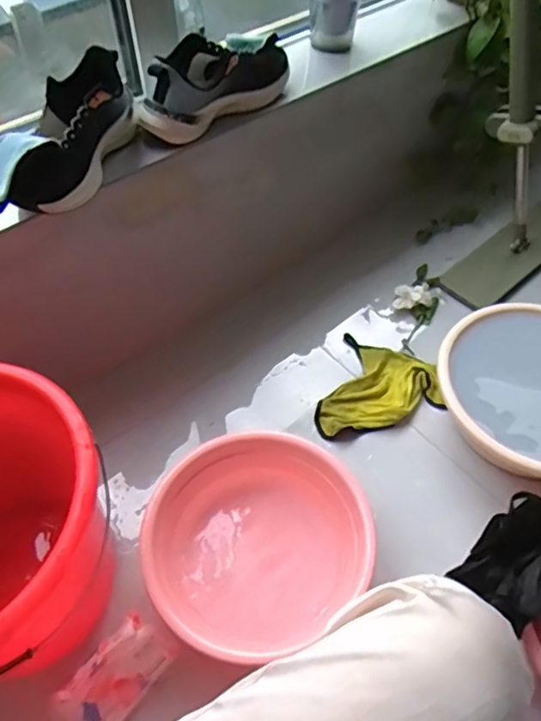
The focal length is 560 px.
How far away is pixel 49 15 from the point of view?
1.078 m

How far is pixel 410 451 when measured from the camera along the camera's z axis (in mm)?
946

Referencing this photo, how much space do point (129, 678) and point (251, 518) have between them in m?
0.260

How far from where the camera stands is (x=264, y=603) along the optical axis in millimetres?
793

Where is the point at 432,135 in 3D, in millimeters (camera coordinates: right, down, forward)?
(362, -504, 1253)

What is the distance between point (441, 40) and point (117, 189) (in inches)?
29.32

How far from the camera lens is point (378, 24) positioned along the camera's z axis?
1.154 metres

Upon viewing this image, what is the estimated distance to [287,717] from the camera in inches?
12.63

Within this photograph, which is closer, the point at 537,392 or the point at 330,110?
the point at 537,392

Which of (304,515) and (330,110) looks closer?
(304,515)

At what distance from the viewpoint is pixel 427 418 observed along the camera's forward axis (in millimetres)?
975

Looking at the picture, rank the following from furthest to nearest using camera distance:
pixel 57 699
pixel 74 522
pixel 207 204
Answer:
pixel 207 204 → pixel 57 699 → pixel 74 522

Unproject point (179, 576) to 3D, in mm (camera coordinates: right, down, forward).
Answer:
(-121, 288, 746)

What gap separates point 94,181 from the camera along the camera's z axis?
31.15 inches

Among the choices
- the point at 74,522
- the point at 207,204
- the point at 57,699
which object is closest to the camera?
the point at 74,522

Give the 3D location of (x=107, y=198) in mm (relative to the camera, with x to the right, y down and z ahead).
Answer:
(-300, -299, 1035)

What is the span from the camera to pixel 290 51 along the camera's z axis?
1.037 meters

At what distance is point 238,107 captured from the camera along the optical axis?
2.901ft

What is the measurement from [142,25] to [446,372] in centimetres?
73.7

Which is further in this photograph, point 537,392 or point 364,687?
point 537,392

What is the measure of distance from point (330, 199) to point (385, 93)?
263 mm

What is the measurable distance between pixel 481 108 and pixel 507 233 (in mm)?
280

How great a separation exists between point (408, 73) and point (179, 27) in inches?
22.25
